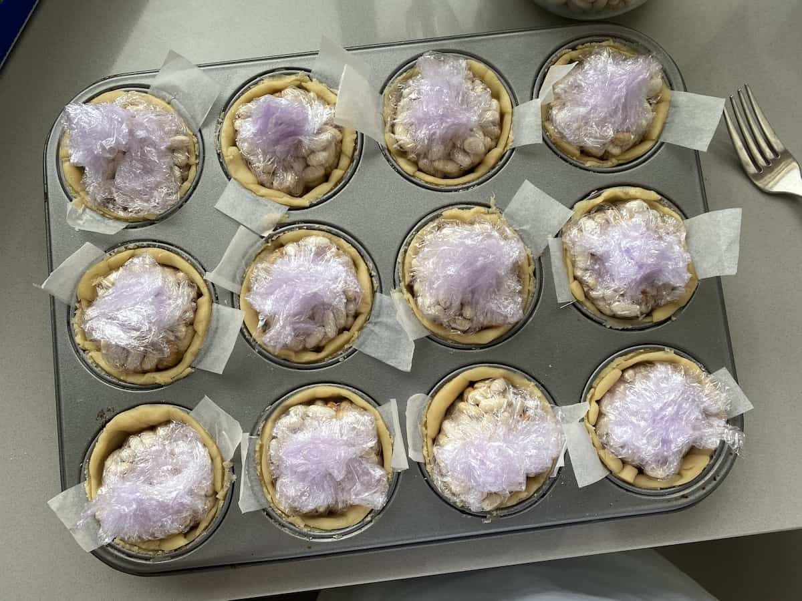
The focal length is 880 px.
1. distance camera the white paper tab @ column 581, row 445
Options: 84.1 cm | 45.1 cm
45.1 cm
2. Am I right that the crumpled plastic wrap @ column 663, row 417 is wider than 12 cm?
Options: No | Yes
No
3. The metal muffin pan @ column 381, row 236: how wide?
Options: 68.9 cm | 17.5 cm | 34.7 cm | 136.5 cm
34.7 cm
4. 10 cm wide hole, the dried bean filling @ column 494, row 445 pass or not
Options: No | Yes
Yes
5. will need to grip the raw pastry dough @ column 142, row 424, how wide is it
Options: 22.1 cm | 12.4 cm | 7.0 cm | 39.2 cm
7.0 cm
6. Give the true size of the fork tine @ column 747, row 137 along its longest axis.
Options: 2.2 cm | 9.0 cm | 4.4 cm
4.4 cm
